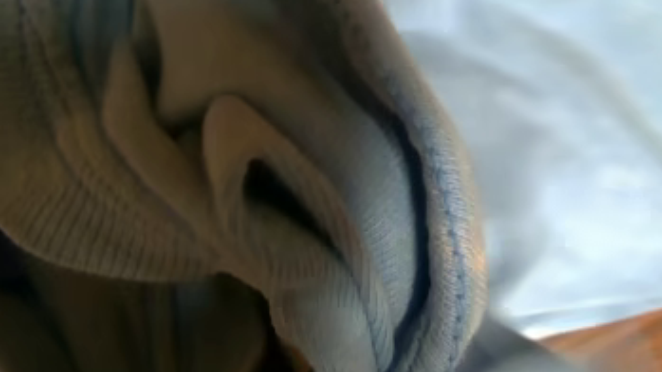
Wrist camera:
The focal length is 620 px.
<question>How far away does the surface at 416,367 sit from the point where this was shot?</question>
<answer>approximately 7.9 cm</answer>
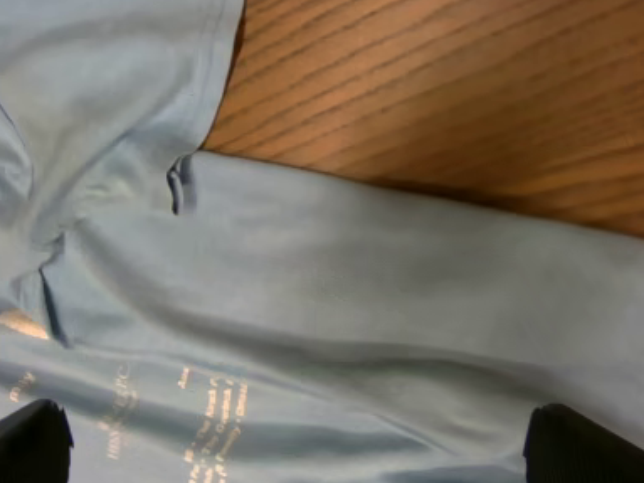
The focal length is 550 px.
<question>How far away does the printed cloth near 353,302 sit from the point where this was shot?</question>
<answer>approximately 27.4 cm</answer>
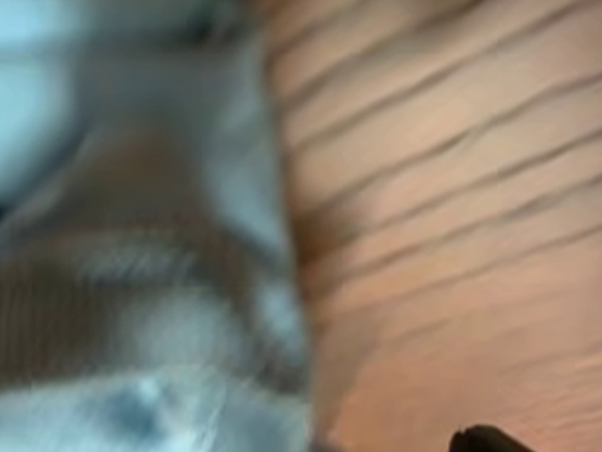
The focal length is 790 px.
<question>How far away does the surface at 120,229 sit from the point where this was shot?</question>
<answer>approximately 11.7 cm</answer>
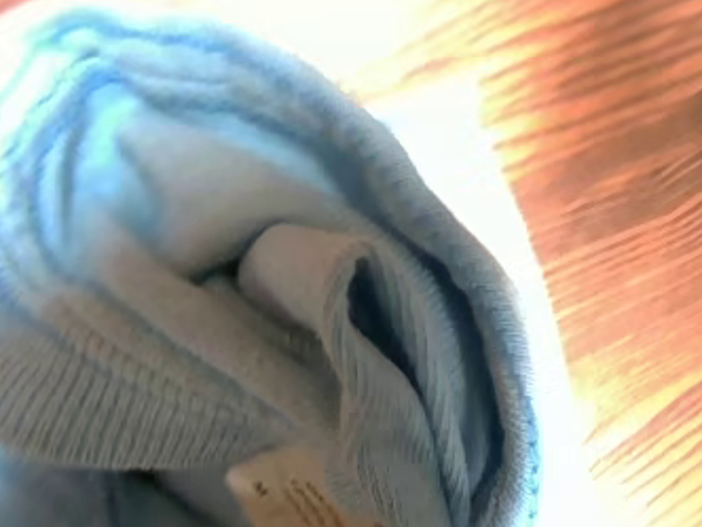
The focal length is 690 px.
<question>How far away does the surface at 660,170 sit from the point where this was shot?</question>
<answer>approximately 26.6 cm</answer>
